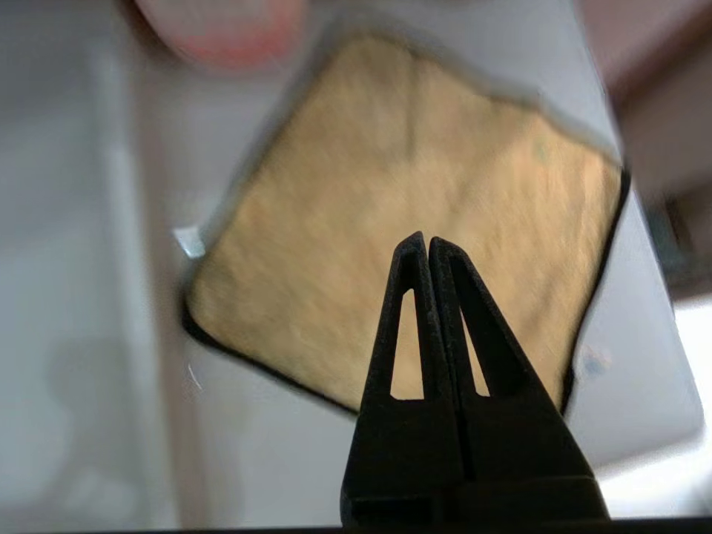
- viewer distance to the towel at <366, 223>: 13.8 inches
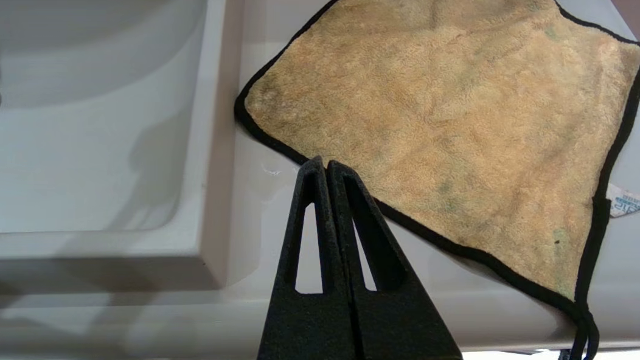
- viewer distance to the towel at <445, 106>: 13.0 inches
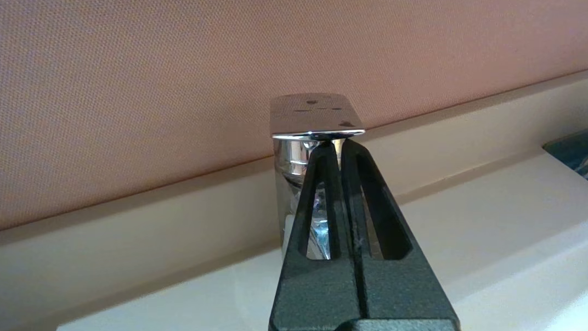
- viewer distance to point <118, 164>: 9.3 inches
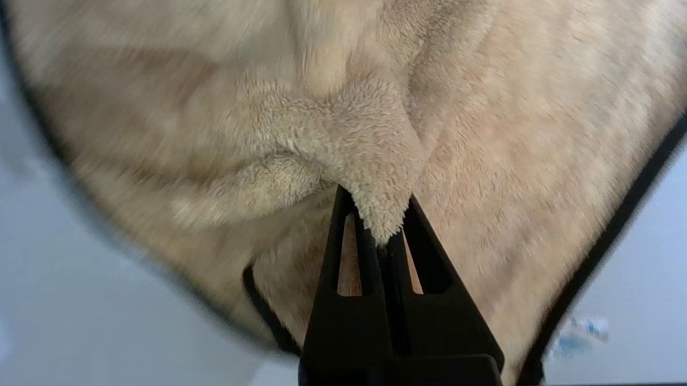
- viewer distance to the towel at <492, 132>: 5.5 inches
